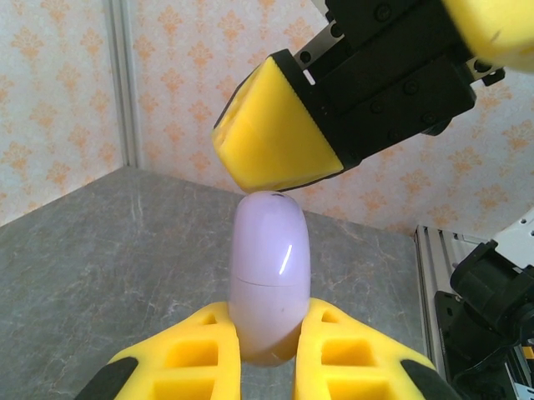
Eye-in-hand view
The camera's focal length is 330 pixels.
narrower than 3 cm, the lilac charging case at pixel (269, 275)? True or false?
True
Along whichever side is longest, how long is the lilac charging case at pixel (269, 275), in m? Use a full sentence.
The longest side of the lilac charging case at pixel (269, 275) is approximately 0.04 m.
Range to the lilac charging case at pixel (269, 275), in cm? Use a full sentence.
In camera coordinates, the lilac charging case at pixel (269, 275) has a depth of 7 cm.
